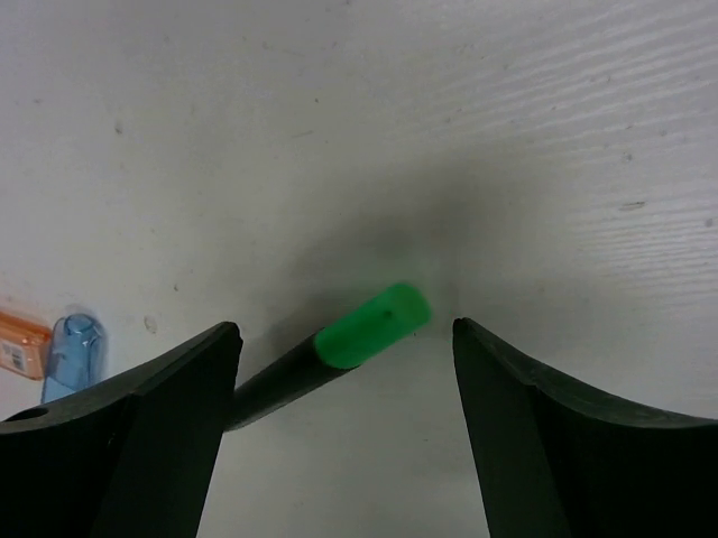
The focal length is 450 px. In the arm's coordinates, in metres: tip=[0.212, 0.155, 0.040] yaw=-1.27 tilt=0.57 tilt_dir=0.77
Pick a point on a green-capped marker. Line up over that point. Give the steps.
Green-capped marker: at (387, 318)
Where the gripper would land: (345, 329)
Offset right in the picture: about 0.014 m
Offset up in the picture: about 0.006 m
Picture right, in the arm's axes = (cos(yaw), sin(yaw)) = (cos(-1.27), sin(-1.27)) = (0.296, -0.955)
Picture up, in the arm's axes = (-sin(yaw), cos(yaw)) = (0.955, 0.296)
Move = offset right * picture right + offset up * picture up = 0.014 * (0.296, -0.955) + 0.006 * (0.955, 0.296) = (0.010, -0.012) m
Goal = tip + move = (0.212, 0.155) + (0.010, -0.012) = (0.222, 0.143) m
Length of the move = sqrt(0.010^2 + (-0.012)^2) = 0.016 m
Lined up already (within 0.02 m)? 0.016 < 0.02, so yes
